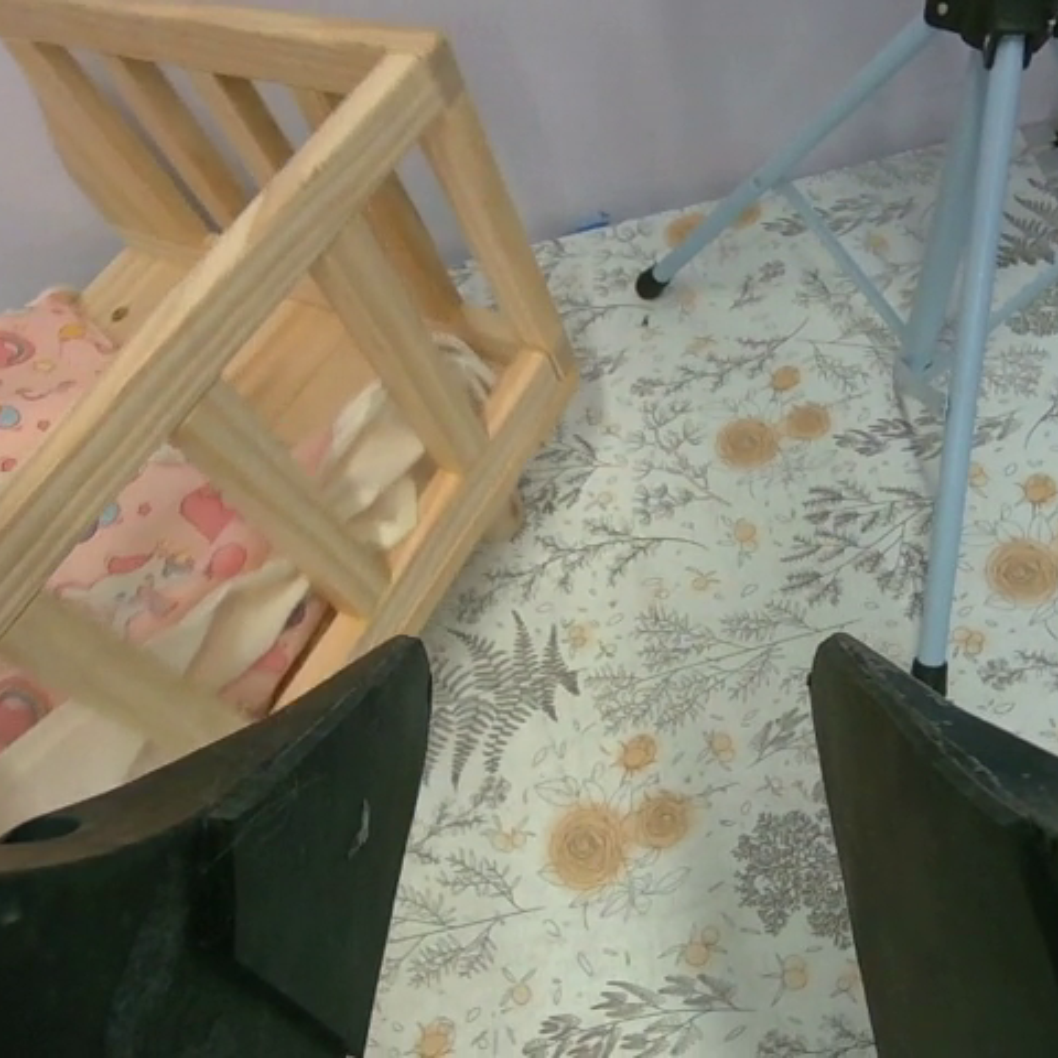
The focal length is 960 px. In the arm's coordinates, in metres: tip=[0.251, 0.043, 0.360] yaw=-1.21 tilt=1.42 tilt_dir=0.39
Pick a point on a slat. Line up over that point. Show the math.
Slat: pixel (221, 439)
Where the gripper would land: (788, 962)
Offset right in the picture ≈ -0.170 m
Offset up in the picture ≈ 0.147 m
Picture right, in the arm's axes = (cos(yaw), sin(yaw)) = (cos(-1.21), sin(-1.21)) = (0.353, -0.936)
Picture up, in the arm's axes = (-sin(yaw), cos(yaw)) = (0.936, 0.353)
Move = offset right × picture right + offset up × picture up = -0.170 × (0.353, -0.936) + 0.147 × (0.936, 0.353) = (0.078, 0.211) m
Target = tip + move = (0.251, 0.043) + (0.078, 0.211) = (0.329, 0.254) m
Distance to move = √(0.078² + 0.211²) = 0.225 m
Lined up already (within 0.02 m)? 0.225 ≥ 0.02, so no
